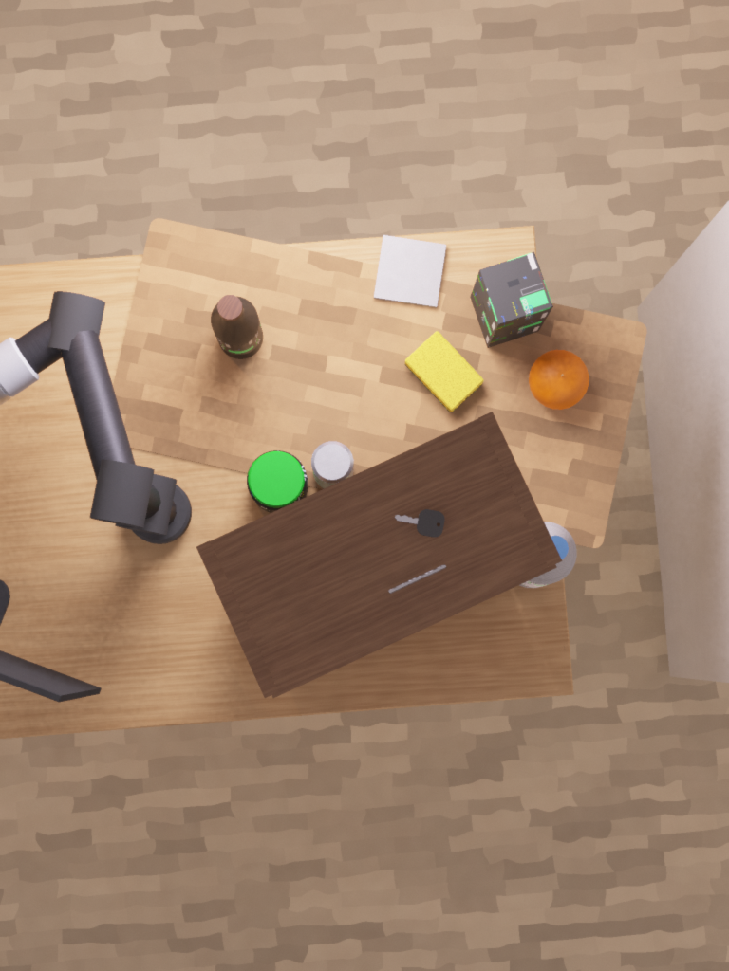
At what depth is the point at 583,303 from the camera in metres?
3.404

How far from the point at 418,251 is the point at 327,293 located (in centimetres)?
13.3

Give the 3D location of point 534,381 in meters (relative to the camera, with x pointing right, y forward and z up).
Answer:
(0.221, 2.517, 0.135)

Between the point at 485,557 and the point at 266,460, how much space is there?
2.055ft

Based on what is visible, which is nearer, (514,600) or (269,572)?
(269,572)

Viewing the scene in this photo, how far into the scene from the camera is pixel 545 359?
2515 mm

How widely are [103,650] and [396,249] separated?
0.655 metres

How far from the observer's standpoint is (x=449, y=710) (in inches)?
131.69

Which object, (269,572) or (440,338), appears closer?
(269,572)

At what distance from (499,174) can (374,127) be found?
236 mm

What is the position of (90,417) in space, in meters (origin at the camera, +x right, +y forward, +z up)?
(-0.323, 2.289, 0.080)

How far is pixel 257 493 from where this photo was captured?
246.4cm

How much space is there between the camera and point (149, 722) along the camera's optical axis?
253.6 cm

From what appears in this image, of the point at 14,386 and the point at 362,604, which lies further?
the point at 14,386

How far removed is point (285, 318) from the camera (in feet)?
8.458

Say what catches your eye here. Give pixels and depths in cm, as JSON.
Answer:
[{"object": "bottle", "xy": [236, 327], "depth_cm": 240.0}, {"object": "jar", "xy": [276, 480], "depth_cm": 246.6}]

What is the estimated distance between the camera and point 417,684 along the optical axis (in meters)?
2.543

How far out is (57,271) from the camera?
2.584 m
